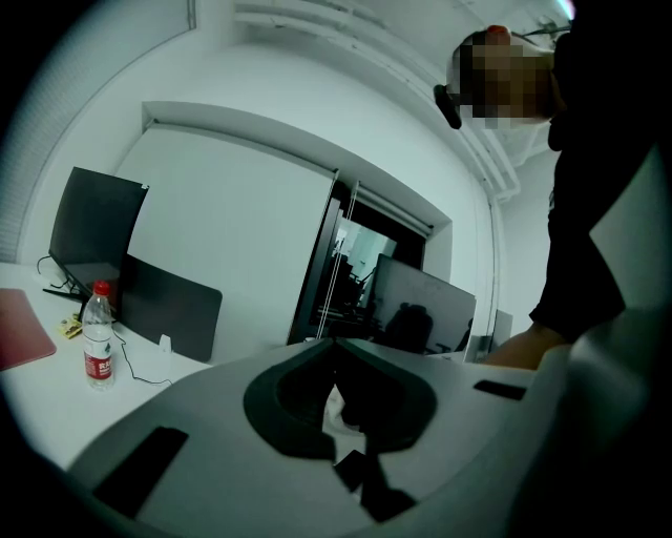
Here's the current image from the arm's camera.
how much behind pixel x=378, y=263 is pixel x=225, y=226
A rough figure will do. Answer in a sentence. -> Seen from the camera, pixel x=225, y=226 lies further off than pixel x=378, y=263 by about 21 centimeters.
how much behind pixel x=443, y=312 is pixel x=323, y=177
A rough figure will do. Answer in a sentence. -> Seen from the camera, pixel x=323, y=177 lies further off than pixel x=443, y=312 by about 32 centimeters.
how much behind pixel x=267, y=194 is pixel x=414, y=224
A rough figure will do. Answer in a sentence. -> Seen from the camera, pixel x=414, y=224 lies further off than pixel x=267, y=194 by about 39 centimeters.
